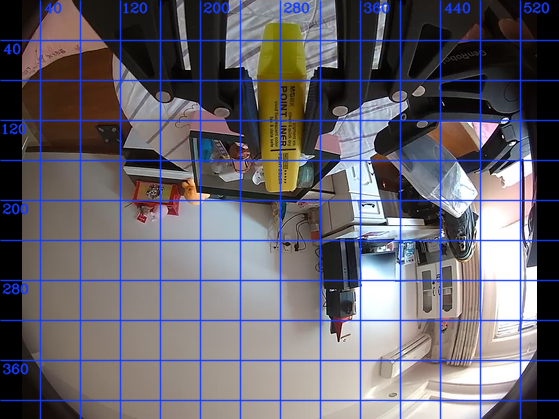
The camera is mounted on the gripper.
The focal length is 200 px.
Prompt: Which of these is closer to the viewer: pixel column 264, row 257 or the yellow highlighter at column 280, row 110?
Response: the yellow highlighter at column 280, row 110

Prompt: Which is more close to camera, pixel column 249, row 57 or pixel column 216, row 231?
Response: pixel column 249, row 57

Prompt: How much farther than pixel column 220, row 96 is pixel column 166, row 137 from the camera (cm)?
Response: 28.7 cm

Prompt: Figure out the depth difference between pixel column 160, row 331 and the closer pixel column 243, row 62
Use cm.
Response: 79.0 cm

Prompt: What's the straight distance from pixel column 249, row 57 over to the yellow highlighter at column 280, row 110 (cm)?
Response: 19.7 cm

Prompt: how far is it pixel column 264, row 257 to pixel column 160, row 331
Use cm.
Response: 105.2 cm

